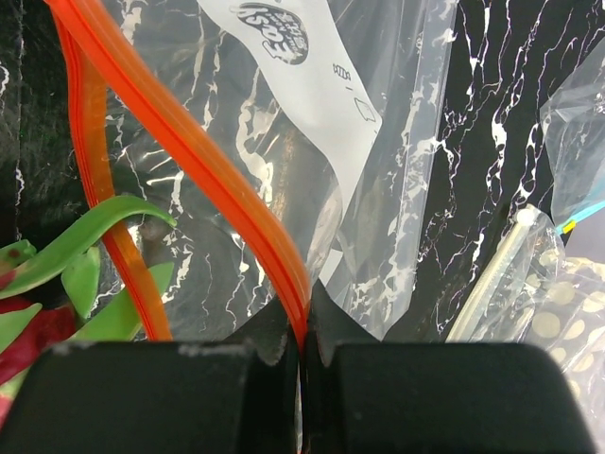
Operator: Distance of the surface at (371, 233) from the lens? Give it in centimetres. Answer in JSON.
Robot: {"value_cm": 30}
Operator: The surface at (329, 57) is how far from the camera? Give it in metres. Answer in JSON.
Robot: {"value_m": 0.23}
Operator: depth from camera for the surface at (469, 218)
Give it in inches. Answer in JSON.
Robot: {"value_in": 13}
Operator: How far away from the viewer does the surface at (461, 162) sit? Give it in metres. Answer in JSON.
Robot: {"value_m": 0.31}
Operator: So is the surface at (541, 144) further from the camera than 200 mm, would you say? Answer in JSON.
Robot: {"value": true}
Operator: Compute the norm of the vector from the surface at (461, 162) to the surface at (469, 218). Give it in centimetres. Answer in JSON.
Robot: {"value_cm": 6}
